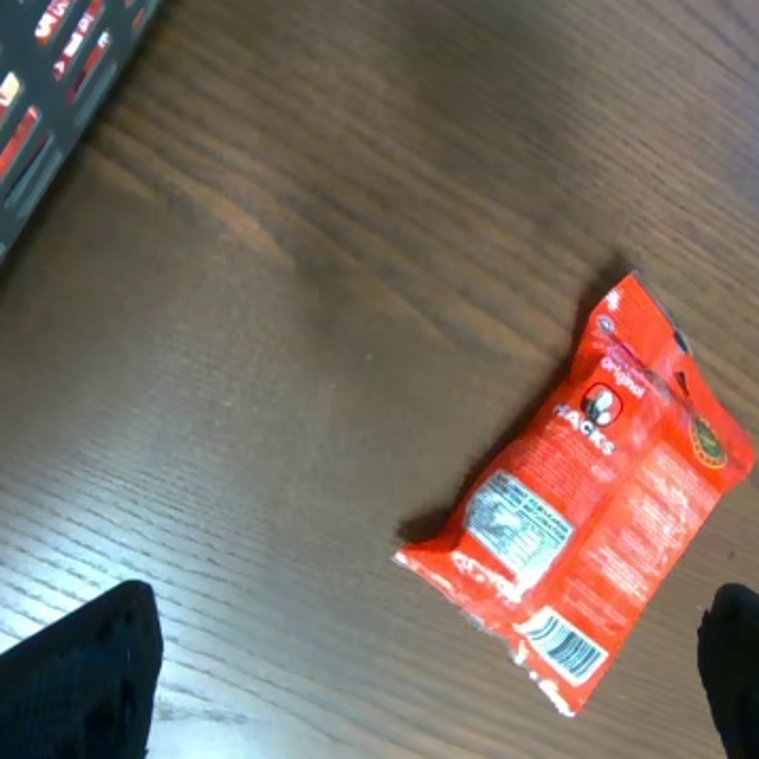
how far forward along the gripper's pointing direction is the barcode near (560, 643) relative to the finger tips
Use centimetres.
14.6 cm from the fingertips.
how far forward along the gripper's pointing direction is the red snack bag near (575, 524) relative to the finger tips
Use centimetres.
16.5 cm from the fingertips.
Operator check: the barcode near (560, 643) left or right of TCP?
Right, I think.
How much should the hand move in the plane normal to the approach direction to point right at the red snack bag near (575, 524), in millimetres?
Shift 63 mm right and 112 mm down.
